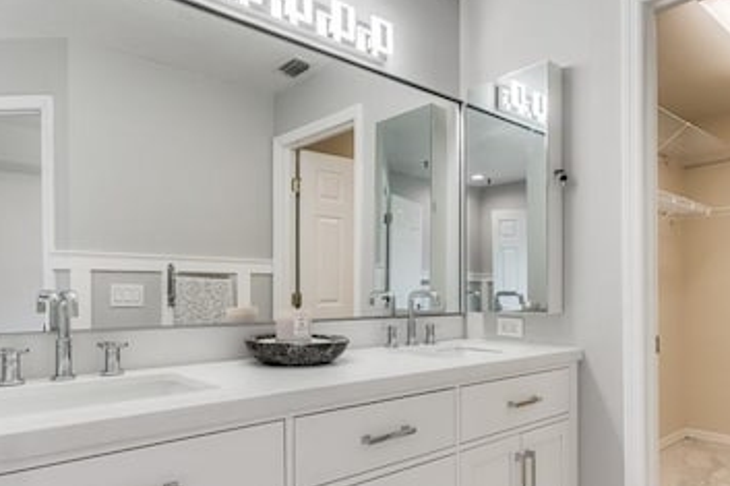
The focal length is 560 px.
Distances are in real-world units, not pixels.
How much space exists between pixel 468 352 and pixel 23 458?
4.85 feet

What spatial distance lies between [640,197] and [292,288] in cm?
121

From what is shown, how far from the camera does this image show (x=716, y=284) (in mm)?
3915

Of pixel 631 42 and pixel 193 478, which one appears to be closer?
pixel 193 478

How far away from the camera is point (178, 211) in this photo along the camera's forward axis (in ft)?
5.62

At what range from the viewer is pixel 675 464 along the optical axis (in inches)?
133

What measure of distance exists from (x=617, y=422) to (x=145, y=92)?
6.06 ft

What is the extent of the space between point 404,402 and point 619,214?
1.05m

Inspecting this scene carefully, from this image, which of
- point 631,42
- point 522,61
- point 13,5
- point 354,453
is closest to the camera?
point 354,453

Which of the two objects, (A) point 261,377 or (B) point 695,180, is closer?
(A) point 261,377

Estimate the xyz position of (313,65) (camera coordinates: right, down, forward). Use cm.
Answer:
(-18, -61, 203)

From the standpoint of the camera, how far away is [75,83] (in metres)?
1.58

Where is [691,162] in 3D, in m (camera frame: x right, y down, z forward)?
(2.41, -0.58, 4.07)

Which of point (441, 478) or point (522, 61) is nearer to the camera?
point (441, 478)

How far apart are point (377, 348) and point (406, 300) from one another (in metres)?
0.26

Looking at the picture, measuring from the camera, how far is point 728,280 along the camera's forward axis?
3862 mm

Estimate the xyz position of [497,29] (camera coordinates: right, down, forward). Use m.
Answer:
(0.57, -0.89, 2.43)

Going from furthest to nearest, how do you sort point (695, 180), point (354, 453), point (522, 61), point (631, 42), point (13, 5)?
point (695, 180) → point (522, 61) → point (631, 42) → point (13, 5) → point (354, 453)

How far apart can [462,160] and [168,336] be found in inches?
57.6

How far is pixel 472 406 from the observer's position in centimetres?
156

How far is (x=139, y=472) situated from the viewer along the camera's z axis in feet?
3.20

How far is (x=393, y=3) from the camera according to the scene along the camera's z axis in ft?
7.69

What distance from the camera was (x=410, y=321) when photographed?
2.22 meters
